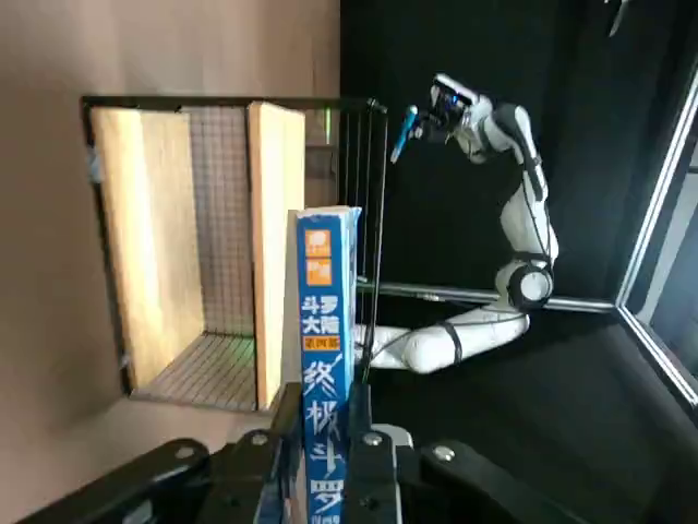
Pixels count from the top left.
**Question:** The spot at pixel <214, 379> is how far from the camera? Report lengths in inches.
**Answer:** About 18.7 in from the camera.

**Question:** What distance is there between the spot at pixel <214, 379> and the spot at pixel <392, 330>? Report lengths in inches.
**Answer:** The distance is about 29.6 in.

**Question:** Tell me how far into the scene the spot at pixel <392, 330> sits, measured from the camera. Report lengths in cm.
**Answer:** It's 117.6 cm away.

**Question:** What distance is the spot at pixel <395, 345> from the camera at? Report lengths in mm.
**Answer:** Roughly 1160 mm.

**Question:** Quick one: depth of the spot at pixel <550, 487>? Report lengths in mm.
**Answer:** About 1018 mm from the camera.

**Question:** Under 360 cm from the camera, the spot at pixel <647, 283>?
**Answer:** yes

